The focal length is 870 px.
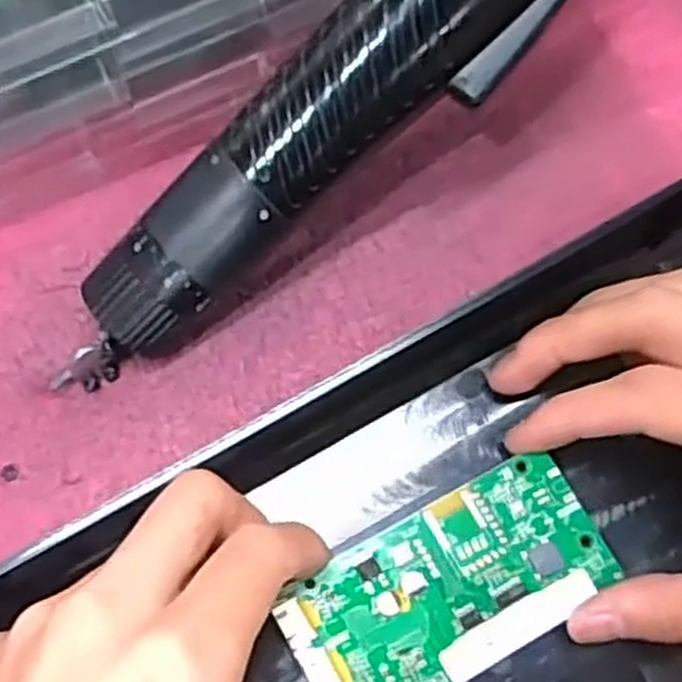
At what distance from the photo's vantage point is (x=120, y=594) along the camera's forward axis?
0.18 meters

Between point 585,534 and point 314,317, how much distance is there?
4.29 inches

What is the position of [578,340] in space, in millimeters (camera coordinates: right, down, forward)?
(67, 1, 255)

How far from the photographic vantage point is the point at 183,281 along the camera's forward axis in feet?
0.84

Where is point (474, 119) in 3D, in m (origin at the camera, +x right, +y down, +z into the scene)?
(0.045, -0.073, 0.314)

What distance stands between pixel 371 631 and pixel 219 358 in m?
0.10

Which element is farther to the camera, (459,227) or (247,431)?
(459,227)

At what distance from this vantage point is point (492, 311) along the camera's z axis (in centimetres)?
28.9

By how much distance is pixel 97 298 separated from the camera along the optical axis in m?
0.27

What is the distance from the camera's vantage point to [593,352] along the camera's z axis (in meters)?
0.25

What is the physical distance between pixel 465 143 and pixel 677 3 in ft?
0.31

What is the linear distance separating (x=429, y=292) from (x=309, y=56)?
0.09m

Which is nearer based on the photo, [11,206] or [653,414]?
[653,414]

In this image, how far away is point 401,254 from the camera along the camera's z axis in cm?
30.0

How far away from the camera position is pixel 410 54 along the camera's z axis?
242mm

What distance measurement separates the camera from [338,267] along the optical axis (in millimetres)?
298

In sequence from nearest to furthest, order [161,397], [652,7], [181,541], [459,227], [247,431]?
[181,541]
[247,431]
[161,397]
[459,227]
[652,7]

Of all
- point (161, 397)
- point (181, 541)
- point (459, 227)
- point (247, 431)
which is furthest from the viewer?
point (459, 227)

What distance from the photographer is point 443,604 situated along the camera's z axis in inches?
9.71

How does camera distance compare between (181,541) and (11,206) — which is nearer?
(181,541)

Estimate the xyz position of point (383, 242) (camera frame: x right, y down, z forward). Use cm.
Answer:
(1.4, -3.1, 30.2)

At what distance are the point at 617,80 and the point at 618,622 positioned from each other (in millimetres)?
187
